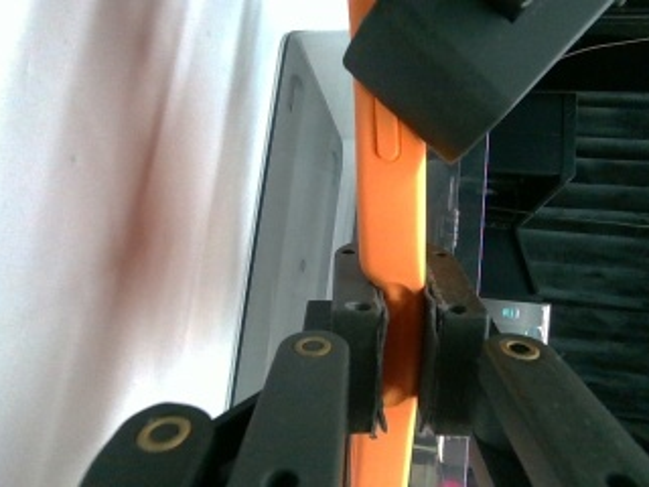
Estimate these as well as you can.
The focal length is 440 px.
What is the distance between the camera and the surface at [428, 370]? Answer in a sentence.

It's 84mm away.

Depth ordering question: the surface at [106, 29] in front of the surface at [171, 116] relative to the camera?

Yes

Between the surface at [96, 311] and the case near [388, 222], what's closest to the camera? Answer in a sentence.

That would be the case near [388, 222].

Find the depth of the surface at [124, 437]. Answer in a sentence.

It's about 55mm away.

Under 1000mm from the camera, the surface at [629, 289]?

No

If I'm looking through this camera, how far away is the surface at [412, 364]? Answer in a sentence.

Its depth is about 91mm.

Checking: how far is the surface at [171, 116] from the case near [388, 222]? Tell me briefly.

Approximately 81mm.

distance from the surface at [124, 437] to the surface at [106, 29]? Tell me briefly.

Around 92mm.

